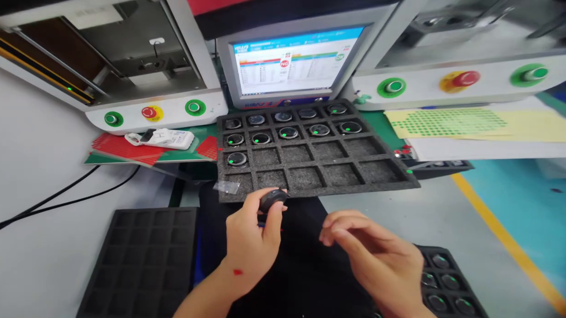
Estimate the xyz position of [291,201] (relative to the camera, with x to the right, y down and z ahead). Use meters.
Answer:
(0.018, 0.129, 0.358)

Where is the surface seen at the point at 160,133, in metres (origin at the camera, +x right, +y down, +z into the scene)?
(-0.313, -0.090, 0.309)

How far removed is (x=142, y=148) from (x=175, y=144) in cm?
12.3

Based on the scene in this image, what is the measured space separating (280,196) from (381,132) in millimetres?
367

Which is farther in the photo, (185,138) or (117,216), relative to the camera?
(117,216)

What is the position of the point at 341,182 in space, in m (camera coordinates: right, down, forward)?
(0.109, 0.061, 0.333)

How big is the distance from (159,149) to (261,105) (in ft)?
1.101

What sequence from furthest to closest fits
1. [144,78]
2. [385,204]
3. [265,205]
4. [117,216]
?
[385,204] > [117,216] > [144,78] > [265,205]

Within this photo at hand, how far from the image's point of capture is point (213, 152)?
1.149 ft

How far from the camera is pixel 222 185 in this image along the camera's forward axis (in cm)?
28.2

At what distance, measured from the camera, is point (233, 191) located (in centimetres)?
28.4

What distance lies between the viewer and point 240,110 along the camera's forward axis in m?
0.415

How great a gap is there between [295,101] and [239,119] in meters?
0.165

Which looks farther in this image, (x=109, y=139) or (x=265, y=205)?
(x=109, y=139)

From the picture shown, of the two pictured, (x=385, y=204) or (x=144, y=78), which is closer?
(x=144, y=78)

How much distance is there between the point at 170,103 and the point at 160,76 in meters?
0.108

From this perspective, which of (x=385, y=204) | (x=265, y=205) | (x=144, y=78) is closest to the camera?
(x=265, y=205)

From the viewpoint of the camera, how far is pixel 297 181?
0.323 metres

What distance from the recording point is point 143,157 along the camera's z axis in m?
0.321

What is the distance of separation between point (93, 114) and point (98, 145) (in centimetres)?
12.8

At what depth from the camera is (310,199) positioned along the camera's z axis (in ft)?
1.328

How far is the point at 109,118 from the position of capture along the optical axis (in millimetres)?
291

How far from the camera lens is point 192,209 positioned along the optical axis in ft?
1.446
